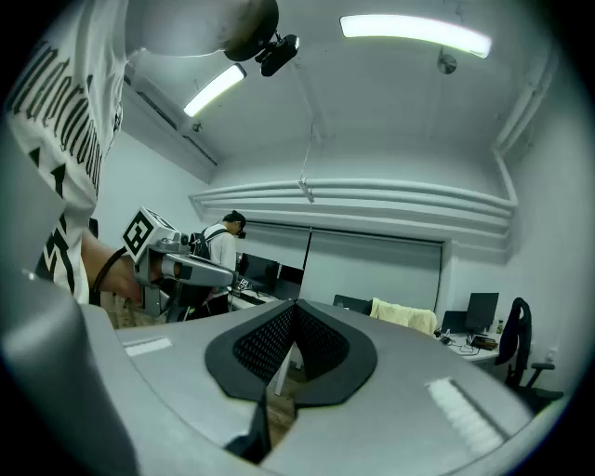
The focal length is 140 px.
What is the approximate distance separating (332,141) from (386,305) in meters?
2.190

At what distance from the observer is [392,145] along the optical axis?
4.940 ft

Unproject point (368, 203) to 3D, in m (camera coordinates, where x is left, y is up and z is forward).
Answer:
(-0.797, 0.361, 1.480)

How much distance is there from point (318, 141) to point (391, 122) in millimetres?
1061

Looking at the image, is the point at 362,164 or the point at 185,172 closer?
the point at 362,164

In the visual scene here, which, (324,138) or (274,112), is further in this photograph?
(324,138)

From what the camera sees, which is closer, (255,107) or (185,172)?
(255,107)

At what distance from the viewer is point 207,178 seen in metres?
2.794

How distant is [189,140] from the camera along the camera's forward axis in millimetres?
2180

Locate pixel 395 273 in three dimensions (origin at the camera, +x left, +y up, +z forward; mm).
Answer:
(-1138, -456, 1427)

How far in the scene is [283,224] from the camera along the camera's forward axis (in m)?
2.140

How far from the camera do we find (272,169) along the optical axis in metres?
2.143

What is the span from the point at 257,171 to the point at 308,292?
2091mm

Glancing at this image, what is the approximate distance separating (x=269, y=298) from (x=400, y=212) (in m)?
1.773

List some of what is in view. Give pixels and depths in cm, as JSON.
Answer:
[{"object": "garment", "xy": [405, 316], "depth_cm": 42.2}]

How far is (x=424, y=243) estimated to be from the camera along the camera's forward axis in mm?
1348

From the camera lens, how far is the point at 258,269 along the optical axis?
1.723 meters

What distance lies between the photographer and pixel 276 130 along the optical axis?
1935mm
